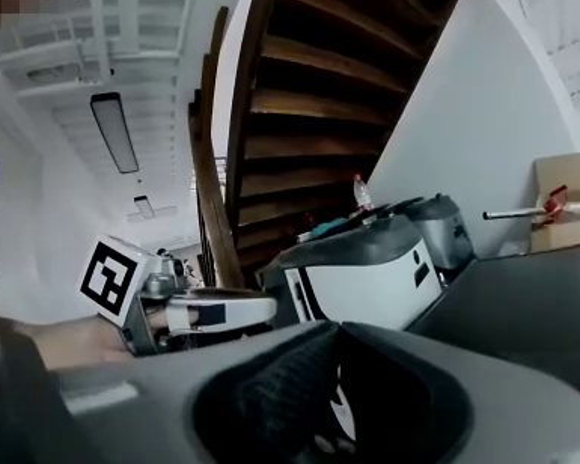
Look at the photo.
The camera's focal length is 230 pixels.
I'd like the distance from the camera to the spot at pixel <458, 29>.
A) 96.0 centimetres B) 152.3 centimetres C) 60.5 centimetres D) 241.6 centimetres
A

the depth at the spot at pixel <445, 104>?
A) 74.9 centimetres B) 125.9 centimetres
B

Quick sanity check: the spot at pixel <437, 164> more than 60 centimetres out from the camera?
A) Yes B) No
A

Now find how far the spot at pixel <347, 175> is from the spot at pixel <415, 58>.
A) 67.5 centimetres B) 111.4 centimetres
B

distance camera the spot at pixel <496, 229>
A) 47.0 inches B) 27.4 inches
A

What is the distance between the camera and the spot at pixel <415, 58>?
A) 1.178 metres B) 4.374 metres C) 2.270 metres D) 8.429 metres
A

